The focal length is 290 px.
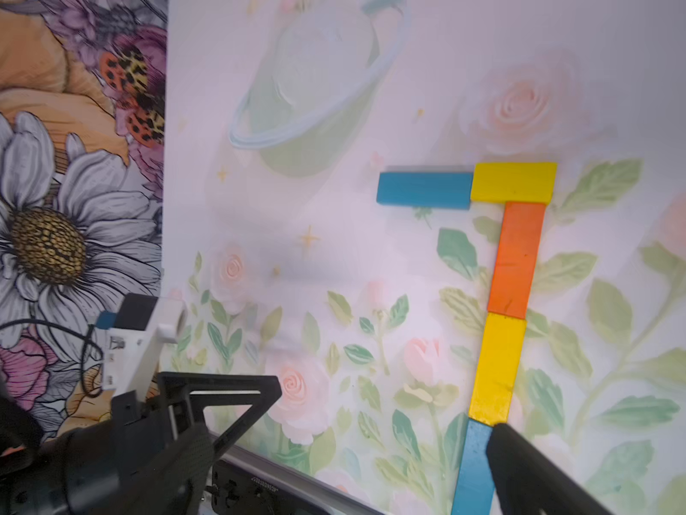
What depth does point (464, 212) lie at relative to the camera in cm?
27.5

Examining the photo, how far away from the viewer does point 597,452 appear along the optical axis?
22.1 centimetres

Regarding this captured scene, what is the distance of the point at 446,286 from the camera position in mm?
278

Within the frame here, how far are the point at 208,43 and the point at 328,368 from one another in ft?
1.618

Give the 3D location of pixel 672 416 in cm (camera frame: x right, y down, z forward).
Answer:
(24.4, 10.9, 20.4)

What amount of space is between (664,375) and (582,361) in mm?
50

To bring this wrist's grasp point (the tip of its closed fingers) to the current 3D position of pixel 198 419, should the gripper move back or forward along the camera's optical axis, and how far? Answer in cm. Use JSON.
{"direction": "forward", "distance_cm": 12.4}

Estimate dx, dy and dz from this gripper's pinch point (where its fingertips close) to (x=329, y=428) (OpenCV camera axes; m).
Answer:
(-0.018, 0.134, 0.242)

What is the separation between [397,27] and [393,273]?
0.249 m

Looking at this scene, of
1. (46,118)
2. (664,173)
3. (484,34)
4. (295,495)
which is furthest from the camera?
(46,118)

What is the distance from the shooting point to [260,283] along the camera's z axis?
0.391 meters

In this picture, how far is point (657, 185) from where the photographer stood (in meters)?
0.215

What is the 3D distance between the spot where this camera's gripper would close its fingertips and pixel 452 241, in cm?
22.1

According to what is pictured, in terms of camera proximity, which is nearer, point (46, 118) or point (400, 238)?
point (400, 238)

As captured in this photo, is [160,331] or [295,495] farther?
[295,495]

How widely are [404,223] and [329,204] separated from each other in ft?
0.313

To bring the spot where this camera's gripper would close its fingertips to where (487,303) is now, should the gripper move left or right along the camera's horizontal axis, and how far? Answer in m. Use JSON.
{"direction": "right", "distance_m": 0.129}

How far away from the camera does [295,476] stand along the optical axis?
0.363 metres

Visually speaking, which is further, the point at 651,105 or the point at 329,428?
the point at 329,428

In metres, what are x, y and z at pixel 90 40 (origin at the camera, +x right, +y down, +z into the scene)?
(-0.400, -0.320, 0.474)

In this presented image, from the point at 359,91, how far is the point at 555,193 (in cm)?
22.6

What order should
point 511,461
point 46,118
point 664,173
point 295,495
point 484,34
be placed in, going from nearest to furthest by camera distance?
point 511,461, point 664,173, point 484,34, point 295,495, point 46,118

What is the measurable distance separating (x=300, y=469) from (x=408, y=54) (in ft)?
1.532

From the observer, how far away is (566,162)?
24.2 centimetres

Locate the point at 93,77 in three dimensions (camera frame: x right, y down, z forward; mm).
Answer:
(-403, -271, 482)

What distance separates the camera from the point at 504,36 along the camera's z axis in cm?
26.8

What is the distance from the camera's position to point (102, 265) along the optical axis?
20.34 inches
